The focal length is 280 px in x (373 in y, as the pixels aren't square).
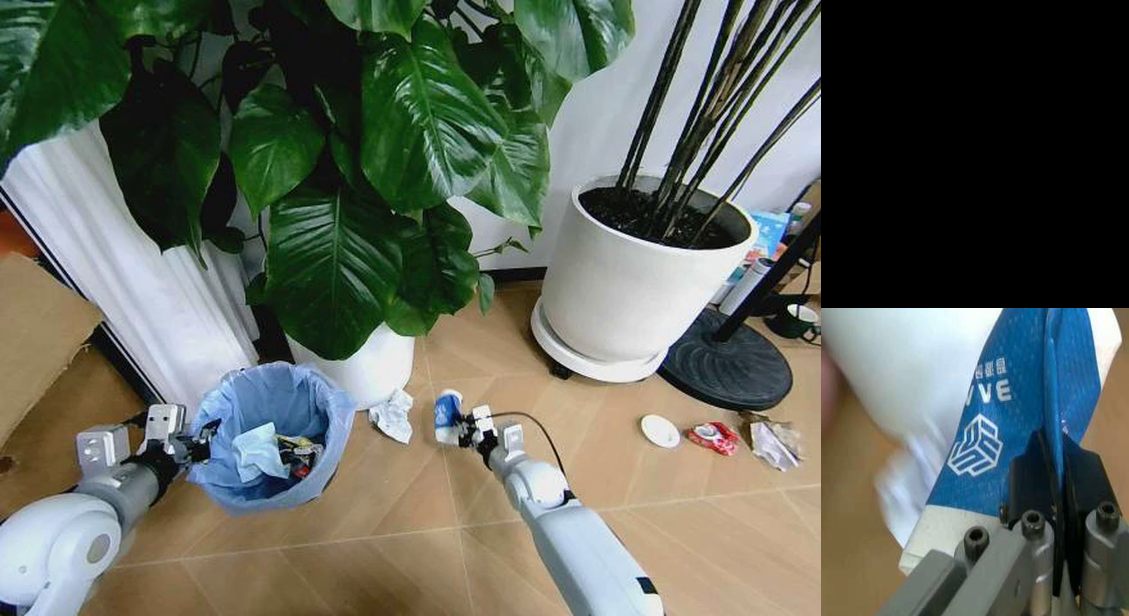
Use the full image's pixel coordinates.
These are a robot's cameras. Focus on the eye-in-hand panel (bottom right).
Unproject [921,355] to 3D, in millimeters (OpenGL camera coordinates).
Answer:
(-50, 77, -275)

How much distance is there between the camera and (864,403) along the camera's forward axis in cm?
37.5

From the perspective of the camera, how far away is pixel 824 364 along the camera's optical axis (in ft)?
1.632

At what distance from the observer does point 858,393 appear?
1.209 ft

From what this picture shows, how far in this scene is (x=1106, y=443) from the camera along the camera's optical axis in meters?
0.321

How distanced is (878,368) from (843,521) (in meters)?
0.154

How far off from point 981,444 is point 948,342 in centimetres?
13.9

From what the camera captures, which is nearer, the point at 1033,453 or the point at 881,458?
the point at 1033,453

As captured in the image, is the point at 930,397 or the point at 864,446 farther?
the point at 864,446

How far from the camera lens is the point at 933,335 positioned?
262 mm

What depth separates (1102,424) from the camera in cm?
33.5

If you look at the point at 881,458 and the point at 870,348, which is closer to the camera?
the point at 870,348

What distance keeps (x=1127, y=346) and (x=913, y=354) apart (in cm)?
31.5

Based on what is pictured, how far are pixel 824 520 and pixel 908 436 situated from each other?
128 millimetres

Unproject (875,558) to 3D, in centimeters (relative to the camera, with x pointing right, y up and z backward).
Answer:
(-10.8, -7.9, -33.2)

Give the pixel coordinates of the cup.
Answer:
(1021,408)

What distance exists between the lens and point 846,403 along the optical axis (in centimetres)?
47.4

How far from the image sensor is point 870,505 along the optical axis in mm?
367
